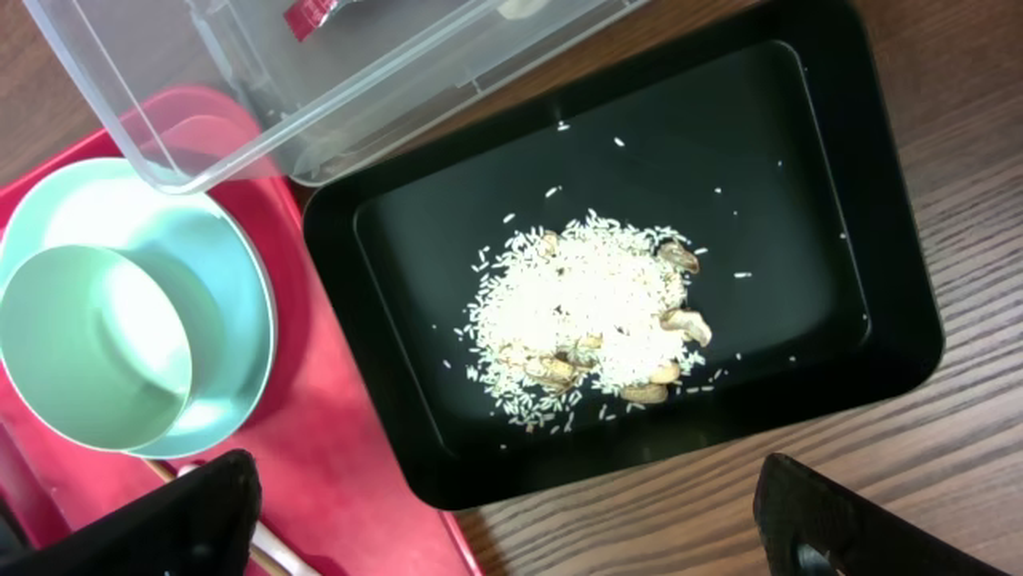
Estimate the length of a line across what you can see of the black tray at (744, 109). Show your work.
Real size ≈ 27.2 cm
Edges: (344, 330), (902, 180)
Size in the image = √((902 - 344)² + (330 - 180)²) = 578 px
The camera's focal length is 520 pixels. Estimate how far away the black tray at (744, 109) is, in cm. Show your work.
Distance from the camera = focal length × real size / size in the image = 520 × 27.2 / 578 = 24.5 cm
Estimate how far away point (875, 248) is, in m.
0.248
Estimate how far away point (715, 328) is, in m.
0.279
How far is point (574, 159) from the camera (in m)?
0.273
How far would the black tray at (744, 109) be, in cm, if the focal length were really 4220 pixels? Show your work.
Distance from the camera = focal length × real size / size in the image = 4220 × 27.2 / 578 = 198.6 cm
